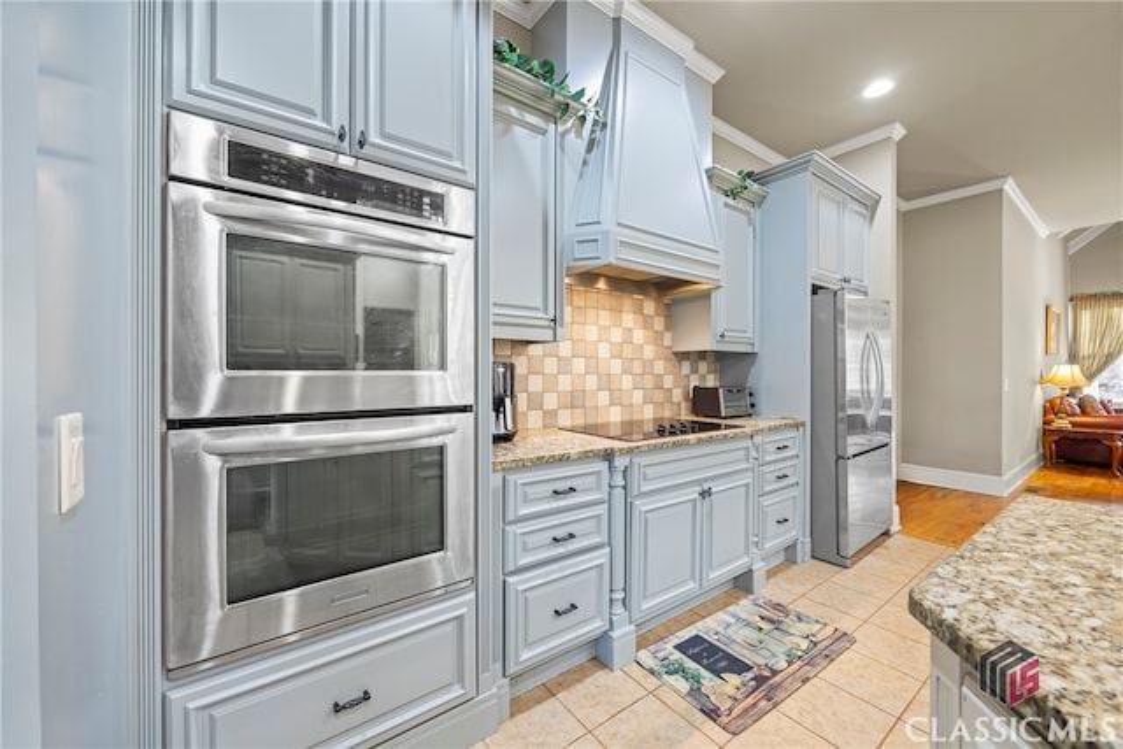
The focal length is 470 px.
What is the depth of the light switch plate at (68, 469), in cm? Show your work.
Edge pixels: (68, 413), (71, 510)
Physical span ≈ 14.4 cm
Span in pixels = sqrt((71 - 68)^2 + (510 - 413)^2) = 97 px
Distance from the camera = focal length * physical span / span in pixels = 470 * 14.4 / 97 = 69.8 cm
